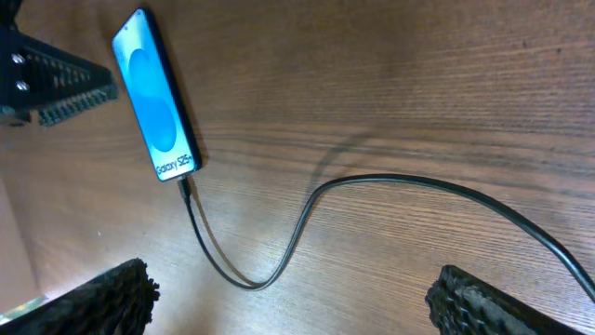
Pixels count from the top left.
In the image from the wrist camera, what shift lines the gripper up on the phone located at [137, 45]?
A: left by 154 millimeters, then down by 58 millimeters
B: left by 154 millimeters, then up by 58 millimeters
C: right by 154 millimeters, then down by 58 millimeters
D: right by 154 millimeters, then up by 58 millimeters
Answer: B
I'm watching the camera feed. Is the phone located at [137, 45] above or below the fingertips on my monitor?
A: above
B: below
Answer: A
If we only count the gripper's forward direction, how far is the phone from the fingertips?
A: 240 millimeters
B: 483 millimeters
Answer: A
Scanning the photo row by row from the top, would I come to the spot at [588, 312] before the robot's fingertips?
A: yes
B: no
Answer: B
